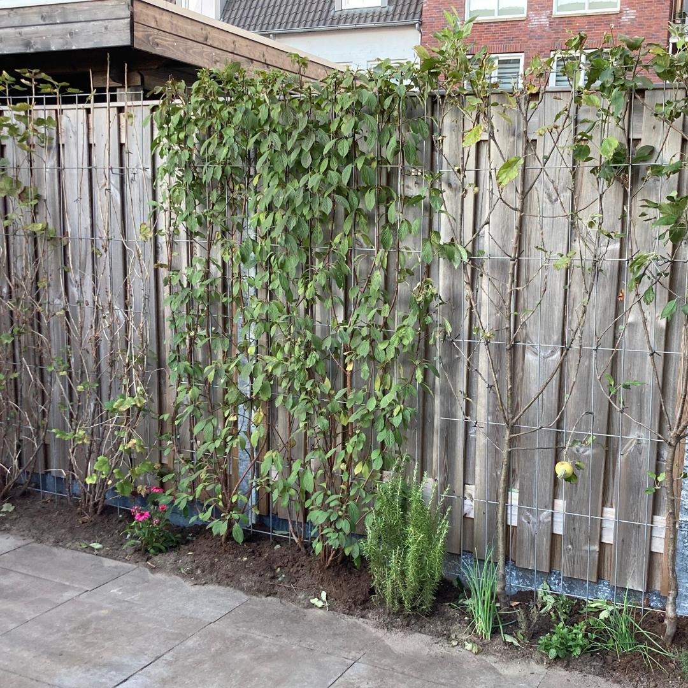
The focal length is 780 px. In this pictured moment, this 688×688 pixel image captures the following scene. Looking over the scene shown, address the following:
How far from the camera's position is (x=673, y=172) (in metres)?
2.79

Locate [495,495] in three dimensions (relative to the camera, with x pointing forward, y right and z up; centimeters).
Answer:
(345, 67, -67)

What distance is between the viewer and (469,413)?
11.3 feet

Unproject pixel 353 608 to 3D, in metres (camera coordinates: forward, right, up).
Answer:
(3.38, 0.04, -1.15)

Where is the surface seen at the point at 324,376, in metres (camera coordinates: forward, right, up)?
(3.61, -0.09, -0.15)

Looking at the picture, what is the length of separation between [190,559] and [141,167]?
2.02 meters

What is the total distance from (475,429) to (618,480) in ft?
2.06

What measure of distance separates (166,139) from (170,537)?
2.02m

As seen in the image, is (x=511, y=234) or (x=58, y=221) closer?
(x=511, y=234)

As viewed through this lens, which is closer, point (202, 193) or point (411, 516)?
point (411, 516)

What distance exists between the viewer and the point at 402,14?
60.3ft

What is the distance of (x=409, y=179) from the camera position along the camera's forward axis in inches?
134

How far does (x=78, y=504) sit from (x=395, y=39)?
16712 mm

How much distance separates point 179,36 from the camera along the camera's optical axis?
17.2ft

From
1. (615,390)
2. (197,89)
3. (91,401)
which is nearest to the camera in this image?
(615,390)

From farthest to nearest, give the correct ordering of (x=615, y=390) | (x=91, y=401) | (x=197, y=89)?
1. (x=91, y=401)
2. (x=197, y=89)
3. (x=615, y=390)

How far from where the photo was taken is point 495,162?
3.23 metres

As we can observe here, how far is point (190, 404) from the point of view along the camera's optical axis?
3.99 m

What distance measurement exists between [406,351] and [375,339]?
0.15 metres

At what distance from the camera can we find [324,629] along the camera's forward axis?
127 inches

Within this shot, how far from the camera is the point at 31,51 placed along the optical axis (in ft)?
17.2

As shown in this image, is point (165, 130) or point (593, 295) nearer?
point (593, 295)

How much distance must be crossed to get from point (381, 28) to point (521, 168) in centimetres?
1697
